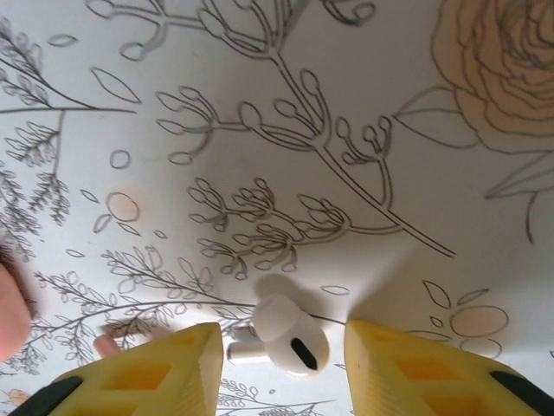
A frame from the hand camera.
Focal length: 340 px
distance camera the loose white earbud near (290, 334)
Reply in plain English.
=> The camera is 85 mm from the loose white earbud near (290, 334).
distance camera the point at (126, 330)
Reply in plain English.
=> The camera is 115 mm from the point at (126, 330).
distance camera the point at (195, 164)
Reply in plain English.
=> The camera is 77 mm from the point at (195, 164).
distance camera the point at (164, 217)
Reply in plain English.
=> The camera is 86 mm from the point at (164, 217).
distance camera the point at (461, 363)
Reply in plain English.
=> The camera is 66 mm from the point at (461, 363).
distance camera the point at (449, 129)
Reply in plain English.
=> The camera is 62 mm from the point at (449, 129).
Tell me how far into the scene the point at (19, 358) sits, measured from the camera. Reply in plain English.
=> Estimated at 141 mm.
Judge whether the point at (254, 191) lies more than 54 mm away from the camera. Write 1 for yes and 0 for no.
=> 1
